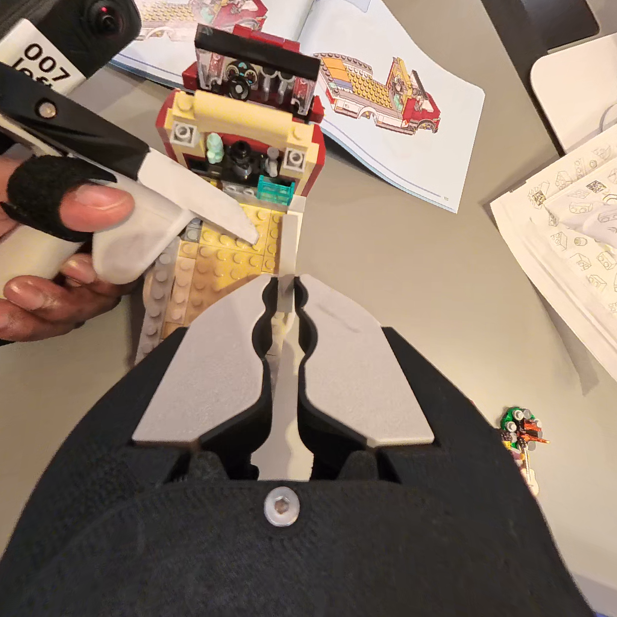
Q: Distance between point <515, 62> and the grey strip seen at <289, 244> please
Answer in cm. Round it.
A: 34 centimeters
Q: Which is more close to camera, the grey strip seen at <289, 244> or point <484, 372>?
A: the grey strip seen at <289, 244>
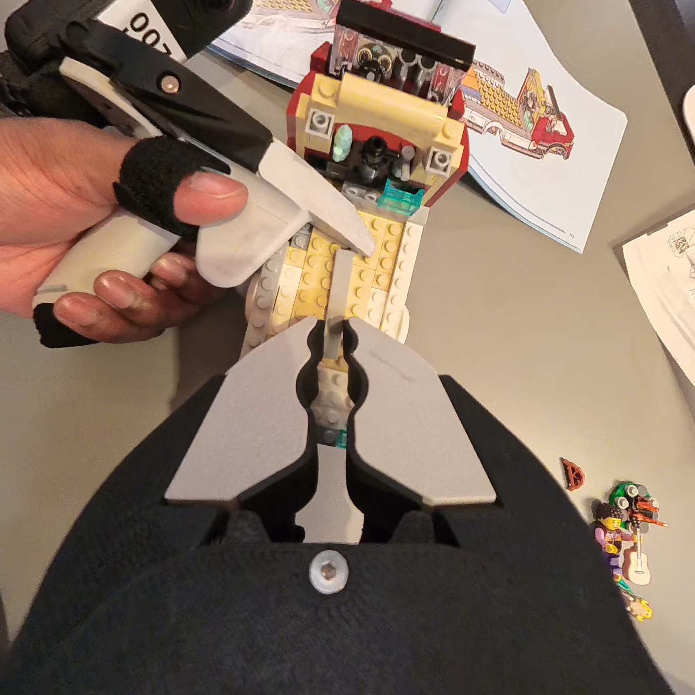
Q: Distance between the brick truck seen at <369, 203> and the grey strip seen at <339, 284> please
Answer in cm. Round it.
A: 4 centimeters
